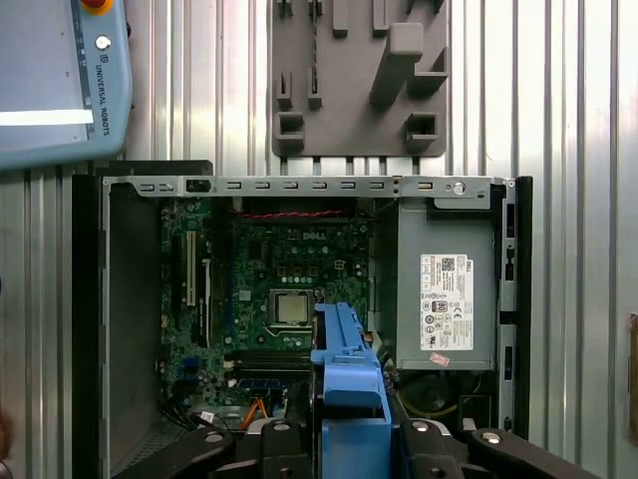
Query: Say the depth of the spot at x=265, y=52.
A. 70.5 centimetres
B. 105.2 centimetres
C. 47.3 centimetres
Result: C.
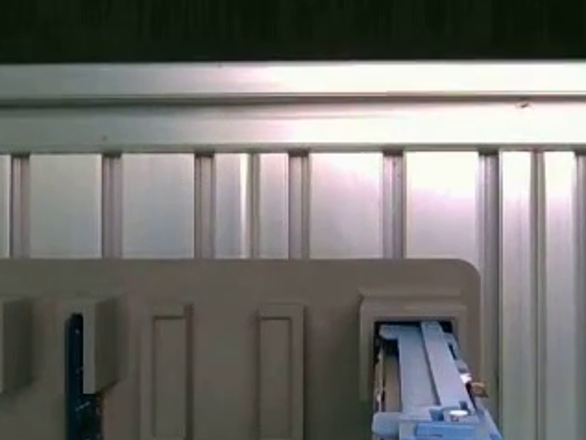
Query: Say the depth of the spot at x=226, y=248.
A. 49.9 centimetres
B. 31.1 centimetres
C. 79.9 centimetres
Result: B.
